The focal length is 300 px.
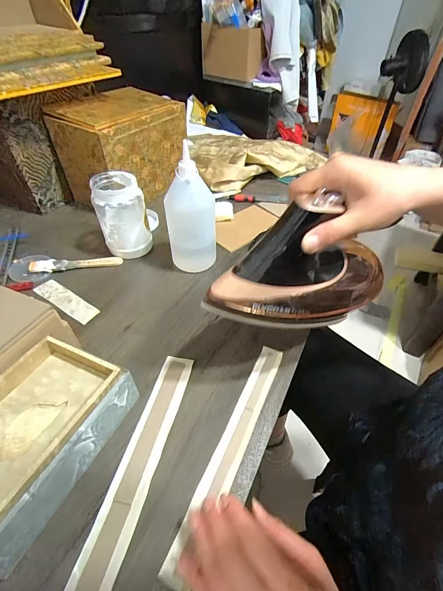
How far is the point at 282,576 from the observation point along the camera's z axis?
20.0 cm

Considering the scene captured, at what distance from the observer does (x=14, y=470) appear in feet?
0.901

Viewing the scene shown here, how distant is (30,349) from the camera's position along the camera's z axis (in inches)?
13.27

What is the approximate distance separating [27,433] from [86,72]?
58.6 centimetres

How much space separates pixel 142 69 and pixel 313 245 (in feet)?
3.760

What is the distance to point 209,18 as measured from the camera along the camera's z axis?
109.8 centimetres

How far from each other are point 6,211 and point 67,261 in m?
0.238

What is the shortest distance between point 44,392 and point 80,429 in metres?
0.068

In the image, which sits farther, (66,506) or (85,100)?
(85,100)

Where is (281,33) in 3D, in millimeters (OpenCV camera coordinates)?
(230, -977, 1120)

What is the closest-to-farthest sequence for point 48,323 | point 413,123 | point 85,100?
point 48,323, point 85,100, point 413,123

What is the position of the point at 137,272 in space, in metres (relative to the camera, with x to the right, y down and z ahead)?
(-0.139, -0.038, 0.532)

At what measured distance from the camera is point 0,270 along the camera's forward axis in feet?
1.705

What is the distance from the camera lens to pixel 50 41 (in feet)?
1.724

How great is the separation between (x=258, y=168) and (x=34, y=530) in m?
0.735

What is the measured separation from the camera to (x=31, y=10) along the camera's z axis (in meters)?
0.580

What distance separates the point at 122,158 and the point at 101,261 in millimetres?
199

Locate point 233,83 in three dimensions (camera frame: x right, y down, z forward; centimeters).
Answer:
(5.8, -85.2, 122.5)

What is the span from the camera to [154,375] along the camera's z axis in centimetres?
39.0

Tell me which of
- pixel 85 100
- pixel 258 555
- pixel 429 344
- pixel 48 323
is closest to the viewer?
pixel 258 555

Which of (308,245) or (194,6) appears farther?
(194,6)

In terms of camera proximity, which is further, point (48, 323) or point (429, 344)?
point (429, 344)

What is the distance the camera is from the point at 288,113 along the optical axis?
56.73 inches
